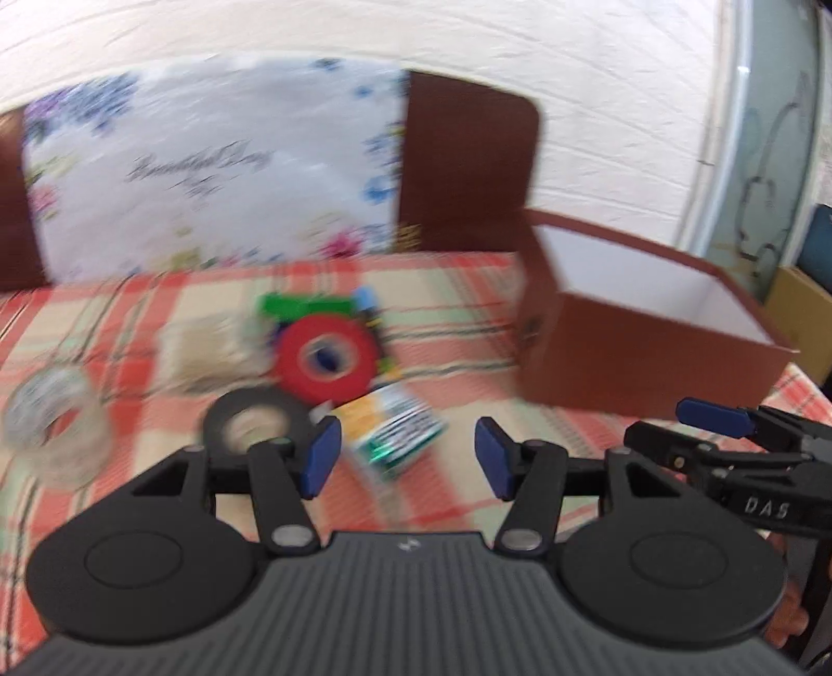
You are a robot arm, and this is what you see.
Looking at this image, is the red tape roll near (301,374) too wide for a gripper whose fingers open to 10 cm? Return a boolean.
Answer: False
Which horizontal direction in the frame leads the brown box near (628,325) to the black tape roll near (235,402)?
Answer: Left
In this wrist-camera shot, is the brown box near (628,325) to the right or the left of the red tape roll near (301,374)?
Answer: Right
